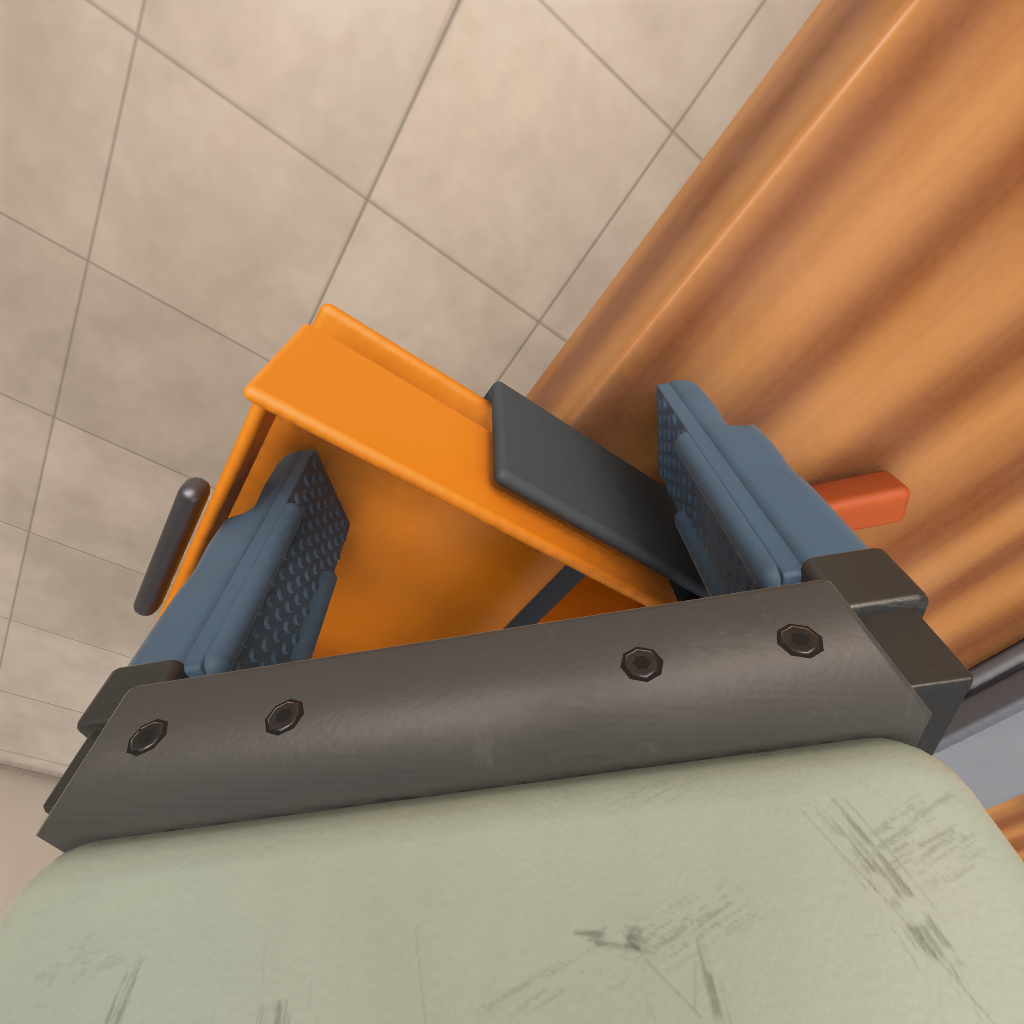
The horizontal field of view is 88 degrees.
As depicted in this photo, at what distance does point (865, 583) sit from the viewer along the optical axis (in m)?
0.074

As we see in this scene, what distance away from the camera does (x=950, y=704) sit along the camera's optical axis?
0.215 feet

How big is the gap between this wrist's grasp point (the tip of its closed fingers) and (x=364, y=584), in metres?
0.065

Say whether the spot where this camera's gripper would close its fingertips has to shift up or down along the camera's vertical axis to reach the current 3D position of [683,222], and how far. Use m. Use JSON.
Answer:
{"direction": "up", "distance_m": 0.067}

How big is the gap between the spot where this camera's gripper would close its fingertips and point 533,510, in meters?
0.043

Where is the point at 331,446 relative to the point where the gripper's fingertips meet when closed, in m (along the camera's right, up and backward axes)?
(-0.045, 0.003, 0.005)

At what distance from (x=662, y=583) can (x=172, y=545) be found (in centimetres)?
12.1

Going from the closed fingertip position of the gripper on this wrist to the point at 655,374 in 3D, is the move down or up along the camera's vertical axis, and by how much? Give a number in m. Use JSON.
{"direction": "up", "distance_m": 0.024}

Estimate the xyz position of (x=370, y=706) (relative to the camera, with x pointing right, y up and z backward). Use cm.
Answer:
(-1.7, -2.3, -6.3)

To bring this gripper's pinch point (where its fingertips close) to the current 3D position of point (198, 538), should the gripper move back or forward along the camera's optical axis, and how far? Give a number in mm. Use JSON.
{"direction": "back", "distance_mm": 32}

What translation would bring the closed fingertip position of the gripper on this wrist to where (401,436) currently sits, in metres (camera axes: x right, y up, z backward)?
(-0.016, 0.000, 0.050)

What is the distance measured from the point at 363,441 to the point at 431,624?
112 millimetres

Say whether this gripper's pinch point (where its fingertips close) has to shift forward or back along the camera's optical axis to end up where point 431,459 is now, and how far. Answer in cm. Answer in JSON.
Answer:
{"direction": "back", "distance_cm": 4.9}

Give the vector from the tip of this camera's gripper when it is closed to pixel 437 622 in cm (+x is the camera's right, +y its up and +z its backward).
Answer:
(-2.1, -5.6, -3.9)

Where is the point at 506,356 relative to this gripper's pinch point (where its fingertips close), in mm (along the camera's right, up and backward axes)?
(-3, 244, -724)

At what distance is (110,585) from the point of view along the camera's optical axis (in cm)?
113.8

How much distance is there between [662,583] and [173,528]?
0.389 ft

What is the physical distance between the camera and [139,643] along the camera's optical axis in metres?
1.249

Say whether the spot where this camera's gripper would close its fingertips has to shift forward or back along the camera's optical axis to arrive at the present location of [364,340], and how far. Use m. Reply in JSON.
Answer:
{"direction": "back", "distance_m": 0.022}

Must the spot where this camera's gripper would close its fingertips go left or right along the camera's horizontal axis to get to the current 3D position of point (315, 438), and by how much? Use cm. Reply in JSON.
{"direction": "left", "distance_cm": 4.9}
